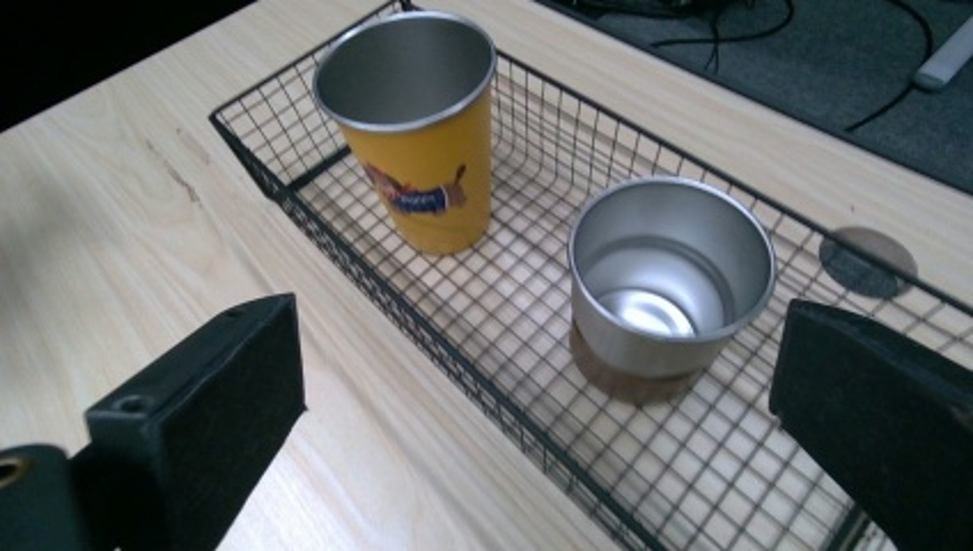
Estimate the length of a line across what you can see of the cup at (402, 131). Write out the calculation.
Real size: about 6.9 cm
Endpoints: (341, 130), (490, 134)
Size in the image = sqrt((490 - 341)^2 + (134 - 130)^2) = 149 px
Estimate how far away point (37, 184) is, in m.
0.380
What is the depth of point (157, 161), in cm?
38.1
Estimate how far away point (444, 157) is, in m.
0.229
